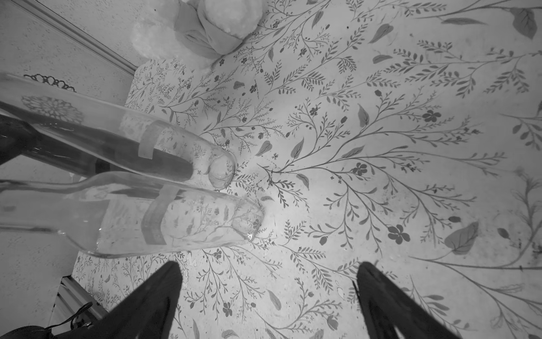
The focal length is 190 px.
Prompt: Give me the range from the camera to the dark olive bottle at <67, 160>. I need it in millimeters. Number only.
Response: 264

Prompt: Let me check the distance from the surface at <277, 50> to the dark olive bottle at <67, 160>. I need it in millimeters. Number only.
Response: 373

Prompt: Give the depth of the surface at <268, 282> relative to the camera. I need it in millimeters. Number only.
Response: 263

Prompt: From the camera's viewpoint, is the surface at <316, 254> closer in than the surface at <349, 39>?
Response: Yes.

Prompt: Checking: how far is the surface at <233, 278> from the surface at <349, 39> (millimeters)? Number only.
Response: 384

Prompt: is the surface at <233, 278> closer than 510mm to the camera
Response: Yes.

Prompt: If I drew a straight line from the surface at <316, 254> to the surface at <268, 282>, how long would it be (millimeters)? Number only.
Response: 80

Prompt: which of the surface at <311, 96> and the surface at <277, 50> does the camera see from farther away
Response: surface at <277, 50>

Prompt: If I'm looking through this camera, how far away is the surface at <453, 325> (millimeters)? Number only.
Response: 167

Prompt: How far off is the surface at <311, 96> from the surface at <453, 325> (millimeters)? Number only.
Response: 286

